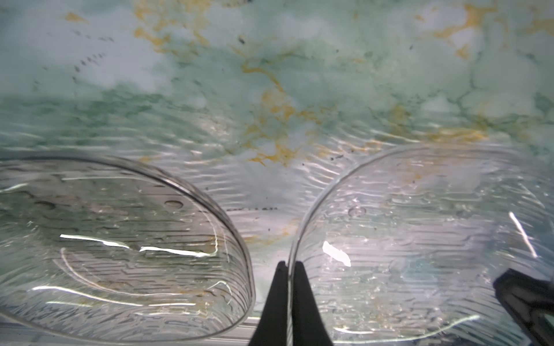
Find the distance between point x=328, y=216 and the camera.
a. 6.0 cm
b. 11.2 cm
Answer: b
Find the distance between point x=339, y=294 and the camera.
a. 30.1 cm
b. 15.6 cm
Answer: b
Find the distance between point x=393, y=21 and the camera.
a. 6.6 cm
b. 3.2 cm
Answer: a
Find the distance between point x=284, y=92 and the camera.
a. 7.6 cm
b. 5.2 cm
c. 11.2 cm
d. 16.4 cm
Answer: a
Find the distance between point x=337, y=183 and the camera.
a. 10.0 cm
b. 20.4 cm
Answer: a
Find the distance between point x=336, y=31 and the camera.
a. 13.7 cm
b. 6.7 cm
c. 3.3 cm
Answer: b
